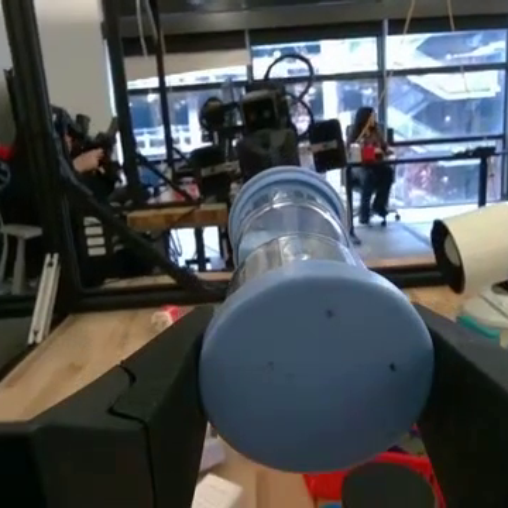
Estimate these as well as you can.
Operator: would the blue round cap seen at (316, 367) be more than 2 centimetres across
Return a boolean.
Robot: True
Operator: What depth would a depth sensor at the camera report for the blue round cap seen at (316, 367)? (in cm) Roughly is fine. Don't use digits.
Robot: Eight centimetres.
